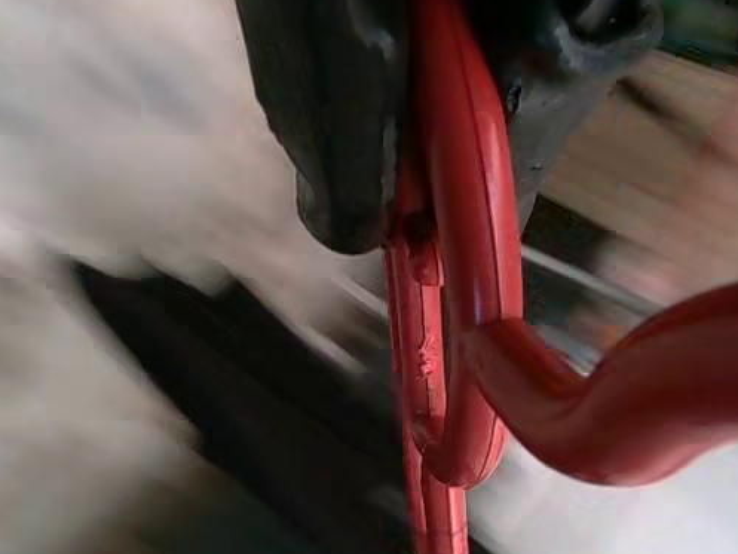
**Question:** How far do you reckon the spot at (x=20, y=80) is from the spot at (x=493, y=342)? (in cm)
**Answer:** About 90 cm.

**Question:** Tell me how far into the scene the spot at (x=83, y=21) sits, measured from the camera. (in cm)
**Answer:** About 80 cm.

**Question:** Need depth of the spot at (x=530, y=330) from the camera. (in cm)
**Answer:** About 7 cm.

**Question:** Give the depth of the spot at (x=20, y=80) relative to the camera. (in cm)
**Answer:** About 78 cm.

